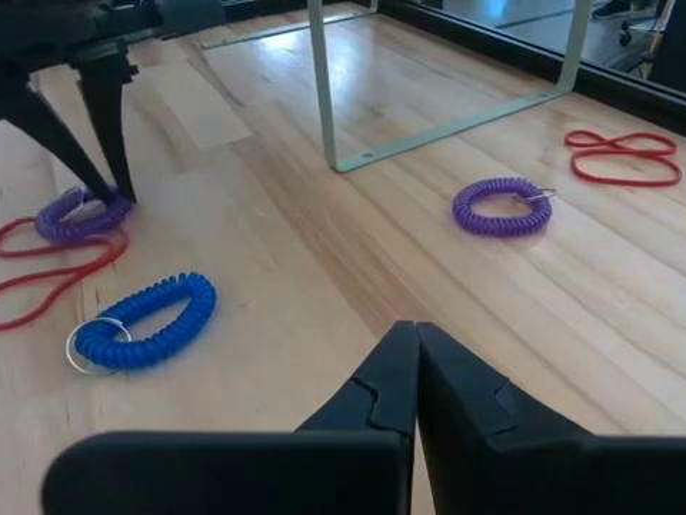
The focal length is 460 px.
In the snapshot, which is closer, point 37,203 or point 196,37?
point 37,203

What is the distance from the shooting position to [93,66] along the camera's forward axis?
0.243 meters

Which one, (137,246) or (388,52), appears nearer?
(137,246)

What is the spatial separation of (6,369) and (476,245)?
0.723ft

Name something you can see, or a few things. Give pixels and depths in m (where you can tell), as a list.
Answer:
- pale green shelf (323, 86): 0.270 m
- red band (40, 279)
- purple coil (79, 215): 0.281 m

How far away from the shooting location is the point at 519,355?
0.608 ft

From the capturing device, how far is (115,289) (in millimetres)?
235

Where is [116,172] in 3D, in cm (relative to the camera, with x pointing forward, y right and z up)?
(27.3, -12.8, 4.8)

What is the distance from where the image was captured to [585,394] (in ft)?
0.555

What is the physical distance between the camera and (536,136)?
32.2 cm

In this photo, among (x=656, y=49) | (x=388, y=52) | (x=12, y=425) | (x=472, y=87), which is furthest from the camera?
(x=656, y=49)

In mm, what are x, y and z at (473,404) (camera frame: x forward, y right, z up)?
(65, 19, -21)

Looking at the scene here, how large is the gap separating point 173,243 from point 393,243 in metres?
0.120

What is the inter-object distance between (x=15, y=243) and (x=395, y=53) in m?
0.368

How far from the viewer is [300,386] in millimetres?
184

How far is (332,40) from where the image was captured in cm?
51.3

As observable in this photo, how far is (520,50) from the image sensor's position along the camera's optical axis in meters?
0.412

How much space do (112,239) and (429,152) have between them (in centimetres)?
20.3
